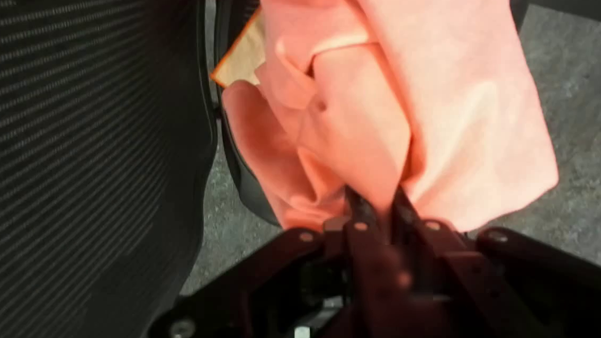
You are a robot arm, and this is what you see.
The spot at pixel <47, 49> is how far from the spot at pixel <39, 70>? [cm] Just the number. 1.6
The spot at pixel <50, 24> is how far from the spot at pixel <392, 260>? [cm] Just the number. 27.2
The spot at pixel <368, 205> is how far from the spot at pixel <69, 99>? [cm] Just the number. 24.6
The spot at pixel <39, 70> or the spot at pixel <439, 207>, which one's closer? spot at pixel <439, 207>
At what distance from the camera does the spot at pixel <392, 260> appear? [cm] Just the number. 10.2
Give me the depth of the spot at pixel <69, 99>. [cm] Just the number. 28.3
